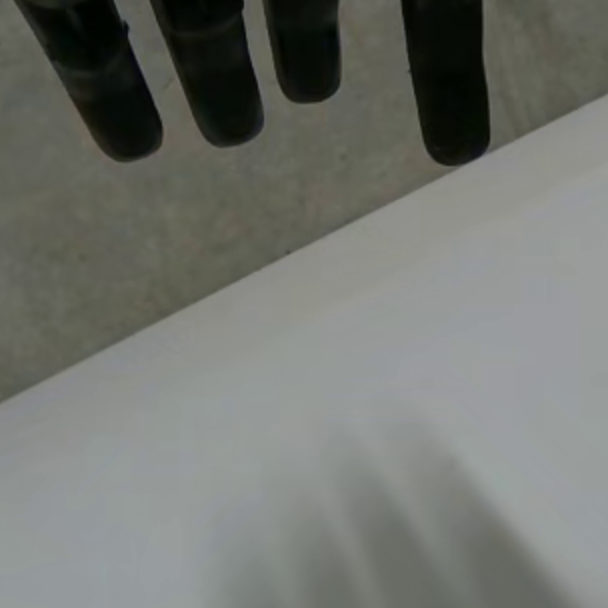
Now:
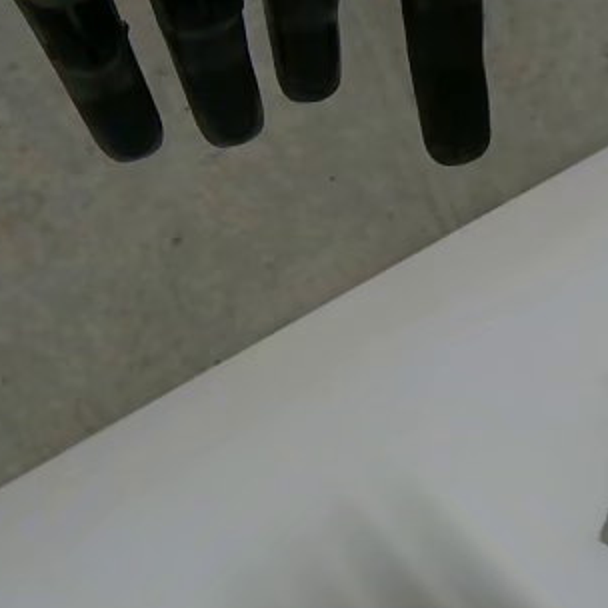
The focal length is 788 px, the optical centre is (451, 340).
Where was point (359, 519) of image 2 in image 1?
[442, 389]
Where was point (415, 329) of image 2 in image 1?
[491, 221]
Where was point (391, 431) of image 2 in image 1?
[471, 312]
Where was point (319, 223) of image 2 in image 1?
[393, 116]
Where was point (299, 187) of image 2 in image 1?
[375, 77]
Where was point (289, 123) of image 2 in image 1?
[368, 10]
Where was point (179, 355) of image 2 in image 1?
[250, 243]
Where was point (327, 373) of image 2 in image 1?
[401, 261]
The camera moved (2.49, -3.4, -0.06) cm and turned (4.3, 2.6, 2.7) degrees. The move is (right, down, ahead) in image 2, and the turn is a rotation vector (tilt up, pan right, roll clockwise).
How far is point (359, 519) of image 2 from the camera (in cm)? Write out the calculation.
In image 1: (442, 389)
Lens distortion: small
With the camera's turn undone = (442, 389) rotated by (-4.3, -2.6, -2.7) degrees = (410, 450)
Shift in y = 450 − 519 = -69 px
Pixels from centre = 450 − 340 = 110 px
Depth = (focal length × move down − pixels from centre × move ahead) ÷ shift = (788 × (-3.4) − 110 × (-0.06)) ÷ (-69) = (-2679.2 − (-6.6)) ÷ (-69) = -2672.6 ÷ (-69) = 38.7 cm
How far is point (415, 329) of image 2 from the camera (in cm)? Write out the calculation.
In image 1: (491, 221)
Lens distortion: small
With the camera's turn undone = (491, 221) rotated by (-4.3, -2.6, -2.7) degrees = (451, 280)
Shift in y = 280 − 329 = -49 px
Pixels from centre = 280 − 340 = -60 px
Depth = (focal length × move down − pixels from centre × move ahead) ÷ shift = (788 × (-3.4) − (-60) × (-0.06)) ÷ (-49) = (-2679.2 − 3.6) ÷ (-49) = -2682.8 ÷ (-49) = 54.8 cm
